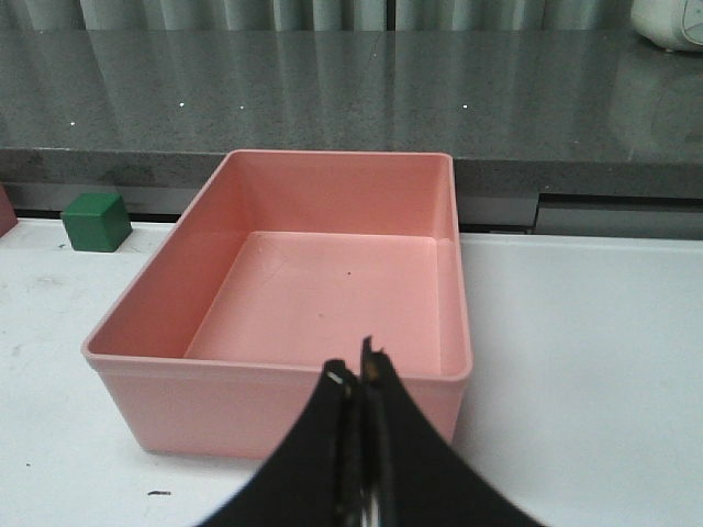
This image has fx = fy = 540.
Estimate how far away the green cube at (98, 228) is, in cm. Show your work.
Real span ≈ 7.2 cm
Opposite edges: (86, 193), (106, 251)
Span in pixels = sqrt((106 - 86)^2 + (251 - 193)^2) = 61 px
Distance from the camera = focal length * real span / span in pixels = 540 * 7.2 / 61 = 63.7 cm
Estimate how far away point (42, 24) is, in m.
1.209
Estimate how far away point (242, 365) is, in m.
0.328
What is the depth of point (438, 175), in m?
0.577
